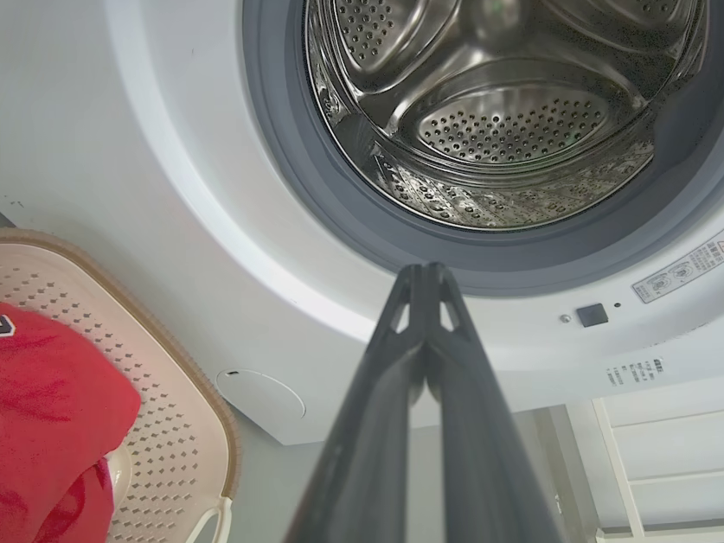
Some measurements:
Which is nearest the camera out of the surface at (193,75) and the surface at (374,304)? In the comparison between the surface at (193,75) and the surface at (374,304), the closer to the camera is the surface at (193,75).
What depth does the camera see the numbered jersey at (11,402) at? The numbered jersey at (11,402) has a depth from the camera of 0.364 metres.
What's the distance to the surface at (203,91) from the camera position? The depth of the surface at (203,91) is 0.330 metres.
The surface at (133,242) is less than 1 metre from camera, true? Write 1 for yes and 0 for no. 1
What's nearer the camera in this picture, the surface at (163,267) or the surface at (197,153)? Of the surface at (197,153) and the surface at (163,267), the one nearer the lens is the surface at (197,153).
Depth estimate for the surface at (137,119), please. Judging by eye, the surface at (137,119) is 0.340 metres from the camera.
